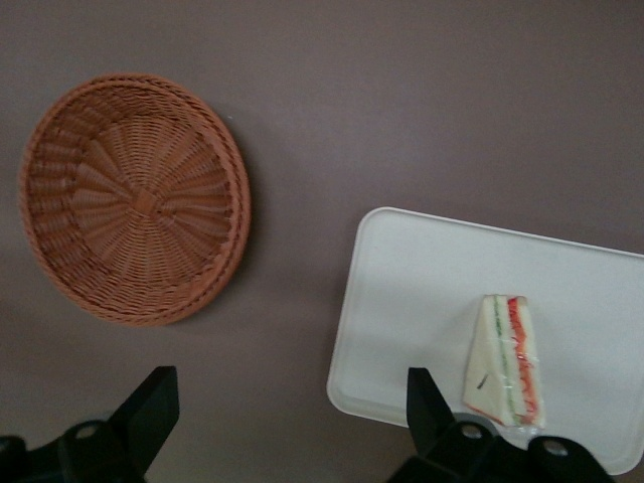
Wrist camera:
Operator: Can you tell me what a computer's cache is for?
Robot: A cache keeps often-used data close at hand so the computer can get to it faster.
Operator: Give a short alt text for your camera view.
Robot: Wicker basket beside sandwich on white tray
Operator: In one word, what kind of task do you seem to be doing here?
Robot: Pick-and-place
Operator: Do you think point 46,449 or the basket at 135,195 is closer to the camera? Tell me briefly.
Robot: Point 46,449, I think.
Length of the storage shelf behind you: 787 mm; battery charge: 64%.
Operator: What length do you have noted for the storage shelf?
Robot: The storage shelf is 787 mm long.
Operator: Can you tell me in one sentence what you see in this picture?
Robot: A round reddish-brown wicker basket and a white tray holding a wedge-shaped sandwich sit on a grey-brown surface, with black gripper fingers at the bottom edge.
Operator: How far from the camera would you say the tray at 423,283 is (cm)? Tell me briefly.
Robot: 47.1 cm from the camera.
